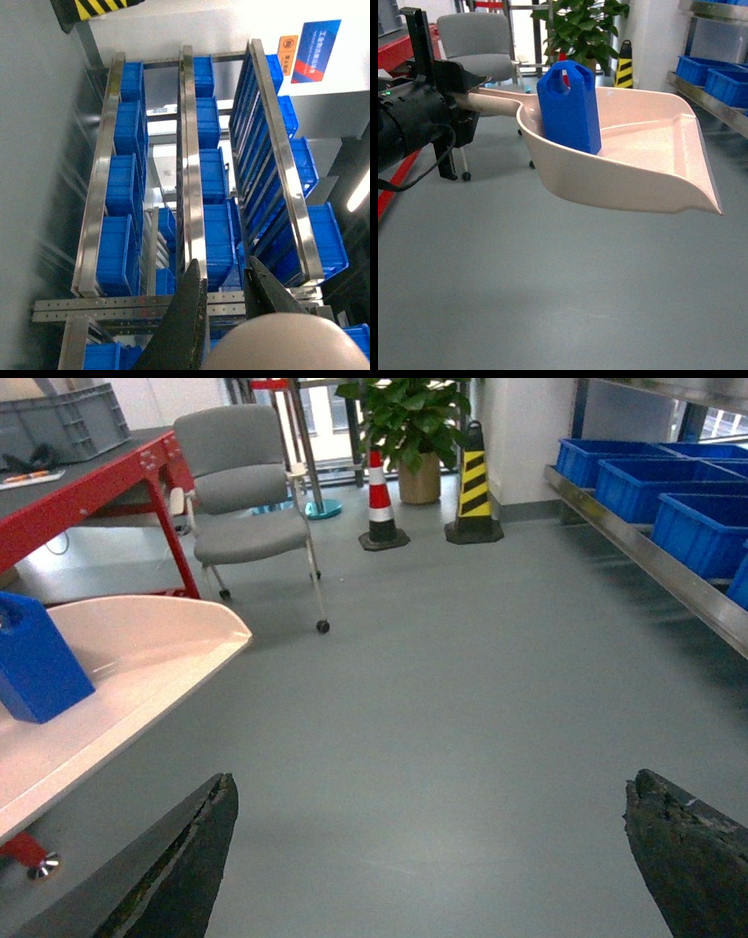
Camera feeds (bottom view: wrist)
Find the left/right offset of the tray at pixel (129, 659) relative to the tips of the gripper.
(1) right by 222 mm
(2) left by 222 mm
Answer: 2
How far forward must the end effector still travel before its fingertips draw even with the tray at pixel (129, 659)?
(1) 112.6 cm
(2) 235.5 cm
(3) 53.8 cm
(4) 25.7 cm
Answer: 4
